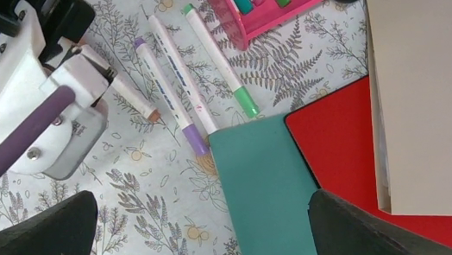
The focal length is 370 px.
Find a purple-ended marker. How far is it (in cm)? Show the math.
Position in the image: (143, 49)
Edges: (136, 40), (203, 154)
Size in the image = sqrt((203 - 136)**2 + (154 - 40)**2) = 132 px
Actual size ~ 12.3 cm
Distance = focal length * actual size / size in the image = 370 * 12.3 / 132 = 34.5 cm
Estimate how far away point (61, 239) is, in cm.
11.3
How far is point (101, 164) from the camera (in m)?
0.341
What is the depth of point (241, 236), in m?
0.352
